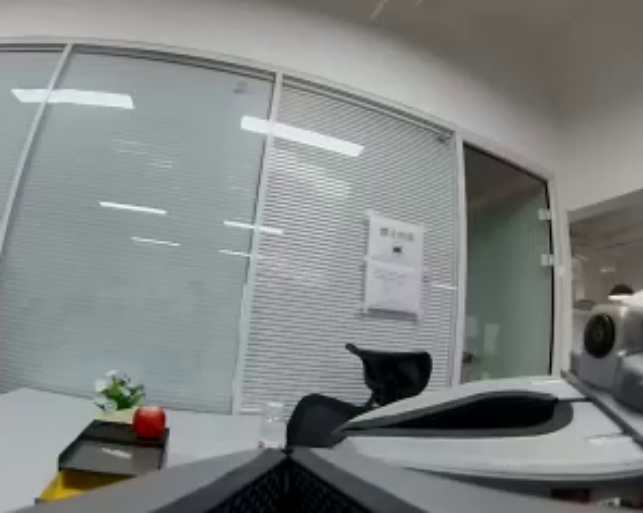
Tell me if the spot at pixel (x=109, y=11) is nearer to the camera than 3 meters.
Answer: Yes
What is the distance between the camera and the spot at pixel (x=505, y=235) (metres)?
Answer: 2.30 meters
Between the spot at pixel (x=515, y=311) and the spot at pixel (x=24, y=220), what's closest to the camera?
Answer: The spot at pixel (x=24, y=220)
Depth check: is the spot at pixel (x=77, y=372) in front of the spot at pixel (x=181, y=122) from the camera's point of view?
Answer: Yes
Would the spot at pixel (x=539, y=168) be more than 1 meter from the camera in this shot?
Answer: Yes
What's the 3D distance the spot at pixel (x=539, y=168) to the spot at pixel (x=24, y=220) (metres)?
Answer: 3.04 meters
